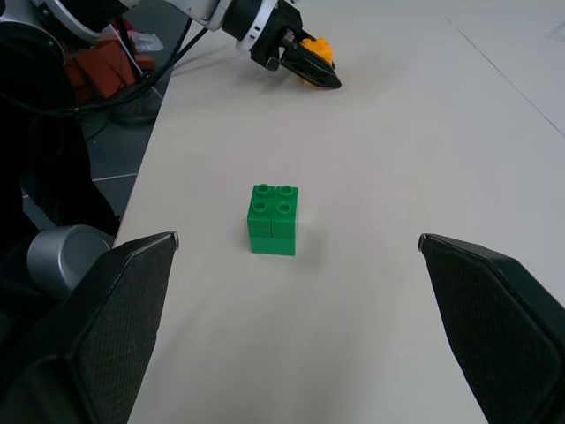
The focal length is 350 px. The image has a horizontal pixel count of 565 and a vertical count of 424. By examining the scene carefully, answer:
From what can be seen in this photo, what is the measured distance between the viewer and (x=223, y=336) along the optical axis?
0.205 meters

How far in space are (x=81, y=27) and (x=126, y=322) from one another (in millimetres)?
364

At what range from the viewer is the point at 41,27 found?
1.055 feet

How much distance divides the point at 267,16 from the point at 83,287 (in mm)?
337

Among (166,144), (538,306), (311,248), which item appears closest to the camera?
(538,306)

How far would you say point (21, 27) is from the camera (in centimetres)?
31.1

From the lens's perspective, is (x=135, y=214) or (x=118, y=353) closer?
(x=118, y=353)

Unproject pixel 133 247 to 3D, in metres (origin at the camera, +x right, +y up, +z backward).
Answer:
(-0.033, -0.008, -0.081)

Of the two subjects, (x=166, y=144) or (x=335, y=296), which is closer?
(x=335, y=296)

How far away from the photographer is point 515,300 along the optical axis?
0.063 m

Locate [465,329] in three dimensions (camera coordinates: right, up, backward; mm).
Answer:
(42, -27, -77)

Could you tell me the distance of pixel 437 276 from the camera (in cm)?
9.2

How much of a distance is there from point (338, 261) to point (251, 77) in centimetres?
27.3

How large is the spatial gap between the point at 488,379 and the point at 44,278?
0.386 m

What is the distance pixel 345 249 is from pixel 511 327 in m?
0.182

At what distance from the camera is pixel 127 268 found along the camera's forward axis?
71mm

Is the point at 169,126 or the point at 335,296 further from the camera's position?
the point at 169,126

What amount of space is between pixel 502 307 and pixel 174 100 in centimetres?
38.9

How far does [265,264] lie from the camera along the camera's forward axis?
24.1cm

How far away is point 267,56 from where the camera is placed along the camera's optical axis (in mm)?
355

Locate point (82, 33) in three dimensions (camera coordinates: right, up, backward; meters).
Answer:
(-0.188, 0.172, -0.333)

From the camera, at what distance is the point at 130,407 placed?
7.0 cm

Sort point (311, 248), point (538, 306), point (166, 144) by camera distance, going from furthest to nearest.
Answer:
point (166, 144) → point (311, 248) → point (538, 306)
